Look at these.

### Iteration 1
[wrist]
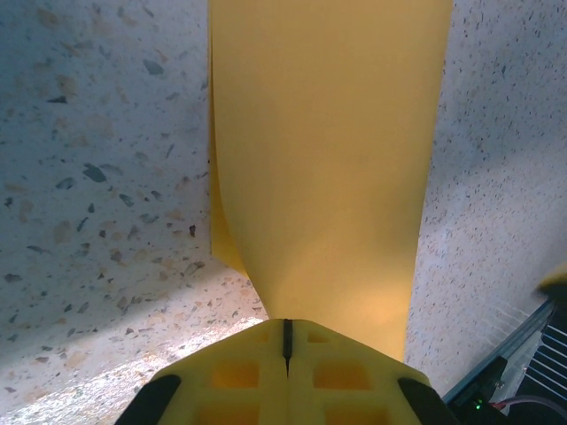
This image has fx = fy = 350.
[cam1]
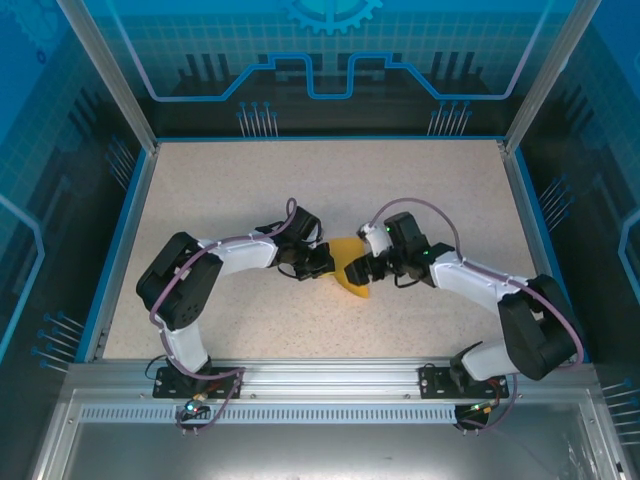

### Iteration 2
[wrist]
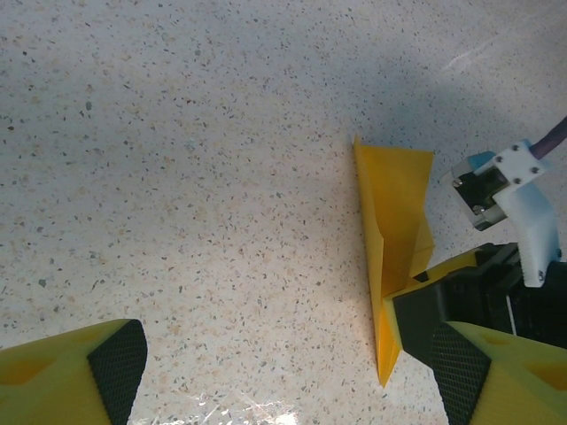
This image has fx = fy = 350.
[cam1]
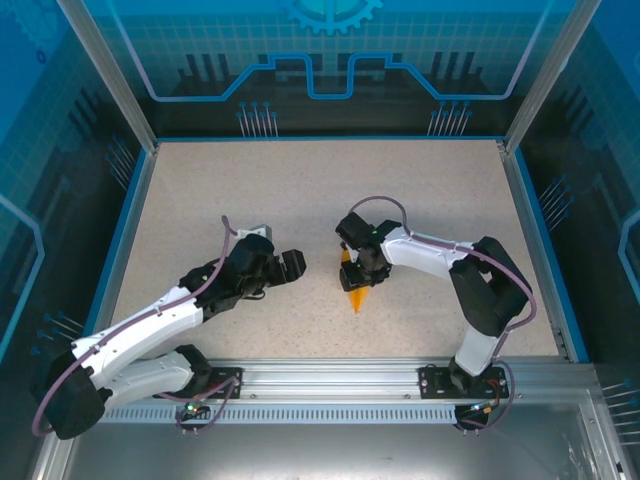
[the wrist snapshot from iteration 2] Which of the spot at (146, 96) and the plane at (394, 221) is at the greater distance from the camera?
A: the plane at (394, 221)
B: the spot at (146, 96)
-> A
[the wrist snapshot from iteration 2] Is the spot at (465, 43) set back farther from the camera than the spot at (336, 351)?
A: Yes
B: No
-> A
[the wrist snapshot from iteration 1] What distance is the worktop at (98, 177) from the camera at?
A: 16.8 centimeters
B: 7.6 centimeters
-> B
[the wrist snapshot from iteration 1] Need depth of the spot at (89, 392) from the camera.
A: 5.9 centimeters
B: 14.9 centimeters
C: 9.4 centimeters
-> C
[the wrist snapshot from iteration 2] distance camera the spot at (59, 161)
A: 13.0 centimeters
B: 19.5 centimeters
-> B
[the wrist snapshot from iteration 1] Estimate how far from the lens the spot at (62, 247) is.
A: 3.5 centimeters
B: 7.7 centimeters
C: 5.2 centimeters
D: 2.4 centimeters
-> B
